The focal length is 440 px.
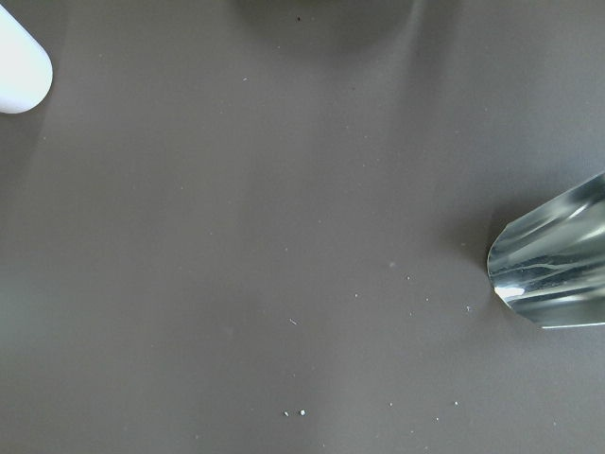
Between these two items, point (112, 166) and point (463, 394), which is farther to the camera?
point (112, 166)

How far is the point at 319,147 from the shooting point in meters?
0.307

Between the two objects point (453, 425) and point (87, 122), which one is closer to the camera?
point (453, 425)

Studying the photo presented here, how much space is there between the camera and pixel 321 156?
30.7 centimetres

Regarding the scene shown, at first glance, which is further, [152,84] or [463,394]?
[152,84]

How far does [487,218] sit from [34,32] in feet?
1.169

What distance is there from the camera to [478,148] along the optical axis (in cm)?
30.1

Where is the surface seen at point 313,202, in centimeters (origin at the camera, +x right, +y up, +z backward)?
(0.7, 1.6, -30.5)

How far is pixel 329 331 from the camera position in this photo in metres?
0.297

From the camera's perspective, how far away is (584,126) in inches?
11.75

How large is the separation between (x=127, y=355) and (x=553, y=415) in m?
0.289

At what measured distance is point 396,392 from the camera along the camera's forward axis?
0.292 m

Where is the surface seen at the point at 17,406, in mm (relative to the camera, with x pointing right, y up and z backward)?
(-201, -127, -305)

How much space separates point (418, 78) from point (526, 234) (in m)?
0.129

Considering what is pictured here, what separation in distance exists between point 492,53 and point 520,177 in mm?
89

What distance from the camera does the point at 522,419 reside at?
0.286m

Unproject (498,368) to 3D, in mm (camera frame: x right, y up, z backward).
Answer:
(129, -95, -290)

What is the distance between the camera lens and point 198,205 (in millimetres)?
309

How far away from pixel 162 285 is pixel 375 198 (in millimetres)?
161

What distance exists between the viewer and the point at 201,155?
311 millimetres

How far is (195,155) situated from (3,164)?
0.469 feet
